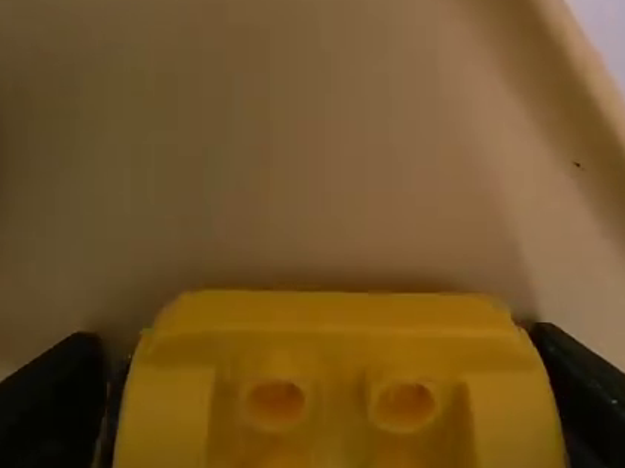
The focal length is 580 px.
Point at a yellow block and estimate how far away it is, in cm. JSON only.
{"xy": [264, 395], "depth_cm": 7.2}
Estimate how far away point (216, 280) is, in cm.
9.4
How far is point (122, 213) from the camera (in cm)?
9.1
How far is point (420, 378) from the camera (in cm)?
7.1
